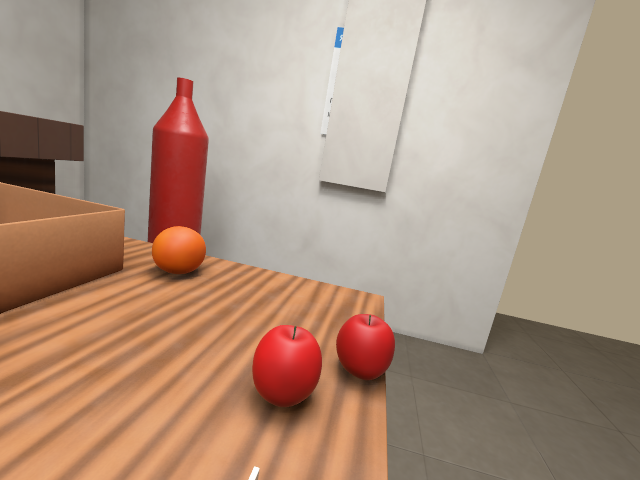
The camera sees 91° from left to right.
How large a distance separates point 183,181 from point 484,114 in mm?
1987

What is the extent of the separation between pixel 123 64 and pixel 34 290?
9.154 feet

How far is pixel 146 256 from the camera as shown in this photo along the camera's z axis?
0.817m

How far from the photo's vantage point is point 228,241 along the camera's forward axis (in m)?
2.700

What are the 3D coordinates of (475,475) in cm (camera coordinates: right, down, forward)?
(68.9, 104.3, 139.6)

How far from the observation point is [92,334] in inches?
18.58

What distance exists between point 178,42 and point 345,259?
214.3 cm

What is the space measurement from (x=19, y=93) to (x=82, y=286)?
101.83 inches

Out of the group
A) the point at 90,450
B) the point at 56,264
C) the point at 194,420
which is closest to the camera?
the point at 90,450

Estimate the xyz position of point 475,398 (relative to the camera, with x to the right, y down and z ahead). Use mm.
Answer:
(948, 966, 1921)

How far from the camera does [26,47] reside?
7.271ft

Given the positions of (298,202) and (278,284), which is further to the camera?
(298,202)

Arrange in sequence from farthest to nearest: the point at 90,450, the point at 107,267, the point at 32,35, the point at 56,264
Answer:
the point at 32,35
the point at 107,267
the point at 56,264
the point at 90,450

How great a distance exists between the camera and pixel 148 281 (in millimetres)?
677

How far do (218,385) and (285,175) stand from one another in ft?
7.228

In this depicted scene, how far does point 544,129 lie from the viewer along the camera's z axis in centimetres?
210.7

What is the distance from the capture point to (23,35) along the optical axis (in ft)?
7.168

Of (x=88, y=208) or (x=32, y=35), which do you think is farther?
(x=32, y=35)

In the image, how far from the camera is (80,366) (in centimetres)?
40.5

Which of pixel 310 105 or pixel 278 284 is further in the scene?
pixel 310 105

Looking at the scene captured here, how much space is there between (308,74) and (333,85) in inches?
8.30

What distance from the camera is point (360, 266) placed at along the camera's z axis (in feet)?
8.280

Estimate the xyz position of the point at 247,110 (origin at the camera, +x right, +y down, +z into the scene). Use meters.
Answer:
(-0.565, -1.009, 2.456)
